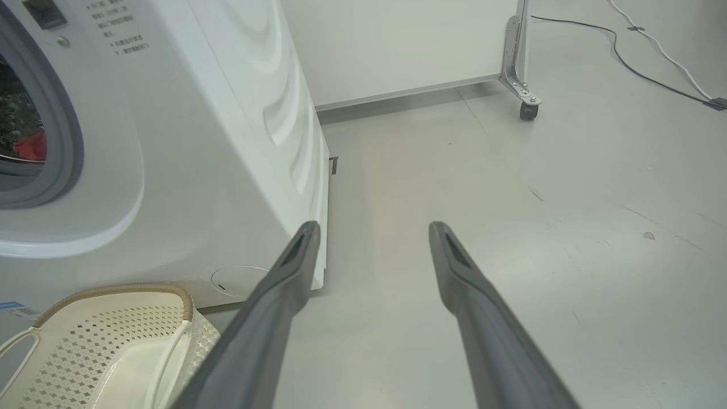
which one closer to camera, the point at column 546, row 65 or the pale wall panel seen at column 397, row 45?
the pale wall panel seen at column 397, row 45
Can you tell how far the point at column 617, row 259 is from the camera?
The point at column 617, row 259 sits about 433 mm away.
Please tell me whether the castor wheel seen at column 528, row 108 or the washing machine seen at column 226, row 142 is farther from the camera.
The castor wheel is the more distant one.
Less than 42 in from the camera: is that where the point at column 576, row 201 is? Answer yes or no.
Yes
